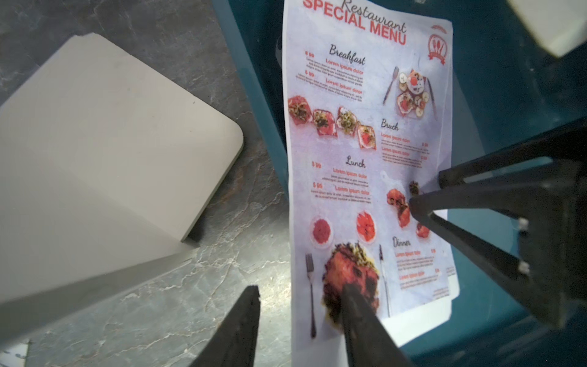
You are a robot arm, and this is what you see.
**Question:** Along the approach axis only, how far from the fingertips to the SPECIAL MENU sheet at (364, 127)?
**Answer:** Approximately 8.7cm.

**Question:** Give the lateral move that would center the gripper on the SPECIAL MENU sheet.
**Answer:** Right by 5.0cm.

**Question:** Per the end effector's camera, does it need to go up or down to point at the SPECIAL MENU sheet?
**Answer:** Up.

